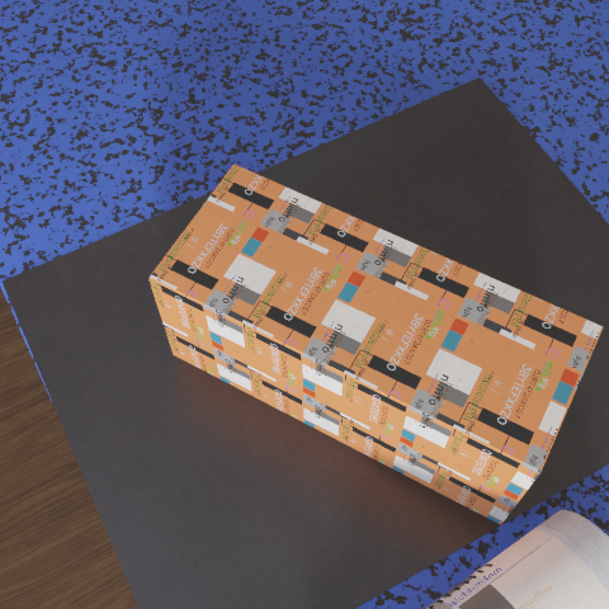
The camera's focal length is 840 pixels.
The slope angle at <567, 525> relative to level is 48°.
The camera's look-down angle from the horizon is 61°.
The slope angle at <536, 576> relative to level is 26°.
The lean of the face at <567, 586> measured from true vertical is 85°.
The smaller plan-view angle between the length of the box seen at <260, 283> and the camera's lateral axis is 29°.
